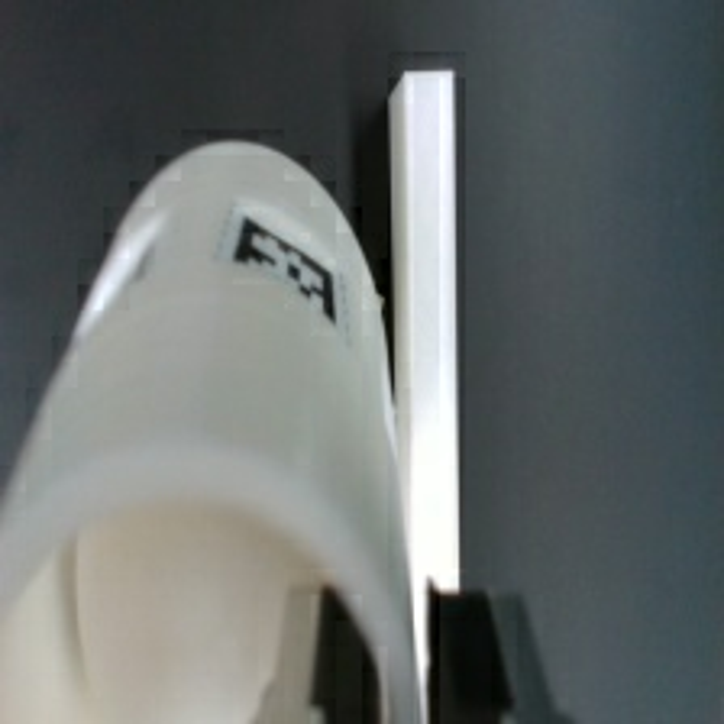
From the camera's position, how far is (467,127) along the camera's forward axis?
0.24 meters

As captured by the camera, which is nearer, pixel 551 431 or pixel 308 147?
pixel 308 147

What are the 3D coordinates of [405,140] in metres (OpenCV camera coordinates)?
(0.016, -0.049, 0.207)

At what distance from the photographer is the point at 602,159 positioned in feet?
0.83

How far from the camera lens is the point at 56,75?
0.691ft

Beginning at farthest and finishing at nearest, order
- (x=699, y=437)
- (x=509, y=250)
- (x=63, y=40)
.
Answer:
(x=699, y=437)
(x=509, y=250)
(x=63, y=40)

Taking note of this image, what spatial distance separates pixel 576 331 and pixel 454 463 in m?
0.09

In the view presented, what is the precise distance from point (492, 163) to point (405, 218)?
0.191 ft

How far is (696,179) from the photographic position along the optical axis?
0.856 feet

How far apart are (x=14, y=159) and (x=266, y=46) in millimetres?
106

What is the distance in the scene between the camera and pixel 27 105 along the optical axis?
0.686 ft

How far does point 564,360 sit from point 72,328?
0.23m

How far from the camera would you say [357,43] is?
0.23 m

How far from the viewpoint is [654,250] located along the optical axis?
25.9 centimetres

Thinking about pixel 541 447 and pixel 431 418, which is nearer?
pixel 431 418

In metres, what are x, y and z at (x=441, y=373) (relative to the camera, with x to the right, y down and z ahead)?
(0.031, 0.004, 0.212)

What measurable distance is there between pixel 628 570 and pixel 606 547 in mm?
15

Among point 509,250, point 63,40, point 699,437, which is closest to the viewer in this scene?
point 63,40

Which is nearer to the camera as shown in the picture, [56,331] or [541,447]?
[56,331]

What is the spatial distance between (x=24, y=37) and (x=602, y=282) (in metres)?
0.27

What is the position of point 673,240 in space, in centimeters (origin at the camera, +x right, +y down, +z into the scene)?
(15.6, -3.3, 26.1)

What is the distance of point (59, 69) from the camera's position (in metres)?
0.21

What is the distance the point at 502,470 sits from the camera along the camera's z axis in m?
0.25
